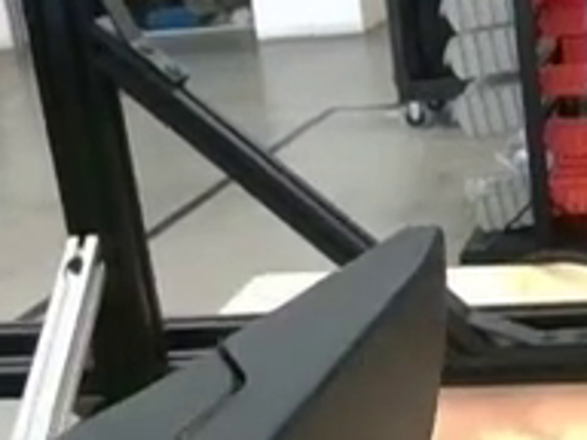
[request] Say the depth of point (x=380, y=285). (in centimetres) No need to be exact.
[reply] 9 cm.
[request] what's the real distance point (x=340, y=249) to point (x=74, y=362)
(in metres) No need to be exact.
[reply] 0.16 m.
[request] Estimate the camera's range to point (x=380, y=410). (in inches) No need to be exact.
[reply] 3 in.
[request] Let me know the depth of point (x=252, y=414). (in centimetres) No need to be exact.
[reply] 7 cm.
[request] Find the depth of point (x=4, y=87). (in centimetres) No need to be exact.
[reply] 561 cm.
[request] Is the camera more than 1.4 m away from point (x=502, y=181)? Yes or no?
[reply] Yes.
